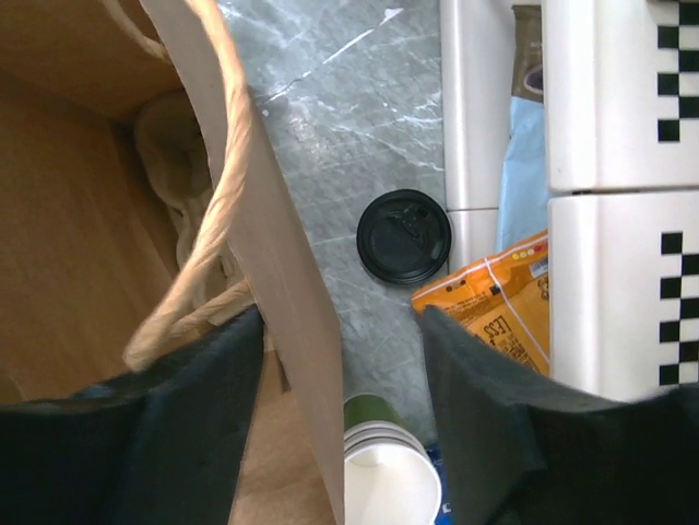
Fingertips to the black lid at pixel 404,230, what's the distance, in inches? Answer: Approx. 11 in
